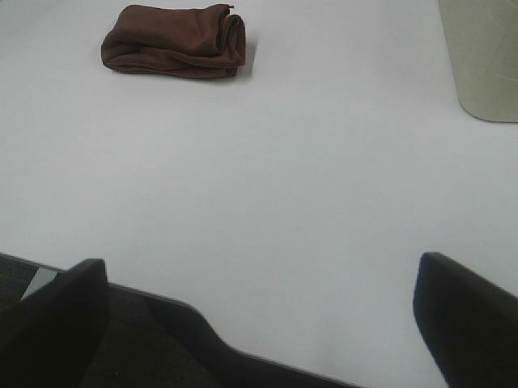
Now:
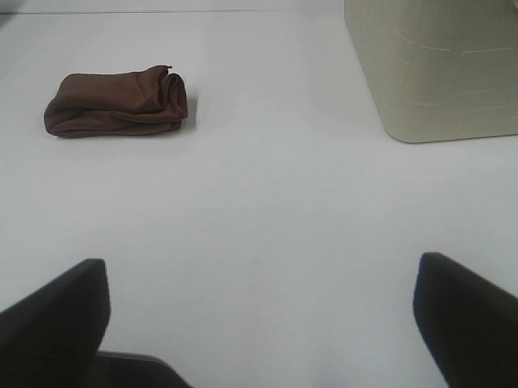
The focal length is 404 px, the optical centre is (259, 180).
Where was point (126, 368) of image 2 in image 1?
[160, 311]
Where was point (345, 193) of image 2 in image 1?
[403, 168]
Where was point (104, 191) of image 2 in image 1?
[153, 133]
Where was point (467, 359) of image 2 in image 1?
on the gripper
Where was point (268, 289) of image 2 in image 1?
[307, 258]
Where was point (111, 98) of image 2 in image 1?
[168, 35]
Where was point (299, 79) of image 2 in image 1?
[371, 33]
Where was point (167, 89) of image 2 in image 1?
[227, 31]
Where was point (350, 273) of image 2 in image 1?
[395, 254]
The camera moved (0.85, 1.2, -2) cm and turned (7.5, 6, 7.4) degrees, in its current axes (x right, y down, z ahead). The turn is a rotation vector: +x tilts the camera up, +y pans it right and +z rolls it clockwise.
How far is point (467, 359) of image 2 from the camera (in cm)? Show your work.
Same point in image 1: it moves with the camera, so can't triangulate
Estimated depth: about 9.5 cm
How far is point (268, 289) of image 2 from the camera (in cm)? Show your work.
Same point in image 1: (307, 258)
Lens distortion: small
With the camera's turn undone = (307, 258) rotated by (-7.5, -6, -7.4) degrees = (279, 309)
Parallax in y = 309 - 289 = 20 px
Pixels from centre = 309 - 180 = 129 px
Depth = (focal length * move down - pixels from centre * move ahead) / parallax = (404 * 1.2 - 129 * (-2)) / 20 = (484.8 - (-258)) / 20 = 742.8 / 20 = 37.1 cm
